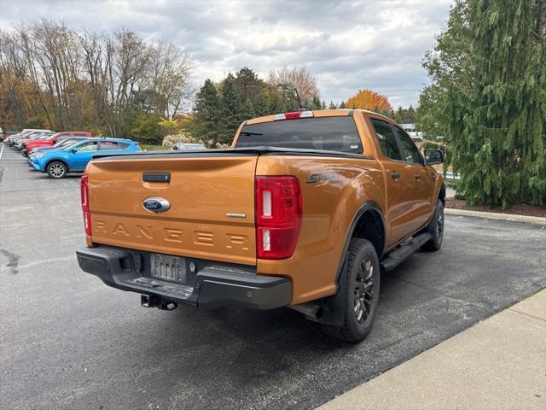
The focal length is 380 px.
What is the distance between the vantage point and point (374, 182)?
11.1 feet

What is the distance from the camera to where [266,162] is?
229 cm

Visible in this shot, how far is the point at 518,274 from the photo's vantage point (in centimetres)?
473

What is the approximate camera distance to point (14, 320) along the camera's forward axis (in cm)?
360

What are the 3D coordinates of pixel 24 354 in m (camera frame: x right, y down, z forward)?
(-1.97, 1.18, 2.99)

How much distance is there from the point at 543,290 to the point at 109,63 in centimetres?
4758

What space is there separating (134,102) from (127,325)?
1911 inches

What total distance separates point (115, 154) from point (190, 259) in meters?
1.27

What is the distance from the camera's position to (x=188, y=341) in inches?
126

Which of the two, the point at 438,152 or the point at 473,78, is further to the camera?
the point at 473,78

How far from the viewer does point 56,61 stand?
146 ft

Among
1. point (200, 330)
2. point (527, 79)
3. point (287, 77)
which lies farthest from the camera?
point (287, 77)

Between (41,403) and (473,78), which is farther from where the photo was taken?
(473,78)

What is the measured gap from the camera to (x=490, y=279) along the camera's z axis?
4578mm

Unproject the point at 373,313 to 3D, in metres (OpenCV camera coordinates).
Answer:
(0.87, 0.94, 3.26)

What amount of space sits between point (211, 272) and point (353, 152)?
80.9 inches

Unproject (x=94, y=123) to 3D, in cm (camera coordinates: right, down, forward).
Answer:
(-2178, -993, 4600)

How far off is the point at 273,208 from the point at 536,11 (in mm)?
10614

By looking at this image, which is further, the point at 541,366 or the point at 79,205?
the point at 79,205

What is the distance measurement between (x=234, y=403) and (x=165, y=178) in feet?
5.08

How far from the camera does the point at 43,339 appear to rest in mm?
3229

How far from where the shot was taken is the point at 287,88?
309 inches

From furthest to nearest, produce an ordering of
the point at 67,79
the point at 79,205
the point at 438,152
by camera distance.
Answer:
the point at 67,79 > the point at 79,205 > the point at 438,152
